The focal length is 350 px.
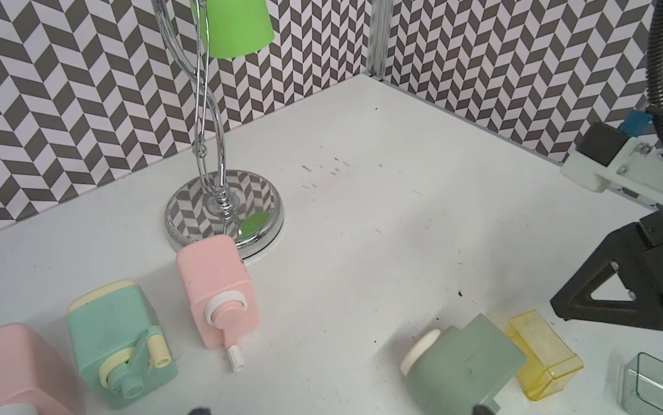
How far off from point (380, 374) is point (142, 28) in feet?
1.571

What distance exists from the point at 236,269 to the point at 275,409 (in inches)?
4.58

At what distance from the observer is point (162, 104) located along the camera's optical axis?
1.669 ft

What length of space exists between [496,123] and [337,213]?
1.359 ft

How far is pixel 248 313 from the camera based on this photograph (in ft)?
1.073

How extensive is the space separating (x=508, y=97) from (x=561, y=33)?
121 millimetres

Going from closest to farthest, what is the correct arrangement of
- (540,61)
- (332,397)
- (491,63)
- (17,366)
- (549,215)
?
(17,366) < (332,397) < (549,215) < (540,61) < (491,63)

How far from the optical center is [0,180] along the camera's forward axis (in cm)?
41.0

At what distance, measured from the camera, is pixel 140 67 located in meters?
0.464

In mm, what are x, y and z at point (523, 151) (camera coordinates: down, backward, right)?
(-86, -598, 315)

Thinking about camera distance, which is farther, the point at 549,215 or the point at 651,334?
the point at 549,215

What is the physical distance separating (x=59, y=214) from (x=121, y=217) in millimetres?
84

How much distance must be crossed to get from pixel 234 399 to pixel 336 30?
0.637m

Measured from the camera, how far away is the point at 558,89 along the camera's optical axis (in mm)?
595

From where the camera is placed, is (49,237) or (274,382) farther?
(49,237)

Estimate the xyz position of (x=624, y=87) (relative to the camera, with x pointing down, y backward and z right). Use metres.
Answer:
(-0.164, -0.533, 0.422)

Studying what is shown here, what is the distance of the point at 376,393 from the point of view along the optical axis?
31.6 cm

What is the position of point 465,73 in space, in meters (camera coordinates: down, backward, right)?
(-0.245, -0.701, 0.260)

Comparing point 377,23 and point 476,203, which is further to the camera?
point 377,23

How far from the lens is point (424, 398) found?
291 mm

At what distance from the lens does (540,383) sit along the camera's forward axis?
0.313 m

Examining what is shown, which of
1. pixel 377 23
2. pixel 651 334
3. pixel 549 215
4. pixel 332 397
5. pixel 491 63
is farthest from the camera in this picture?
pixel 377 23

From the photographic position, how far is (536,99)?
62.6cm
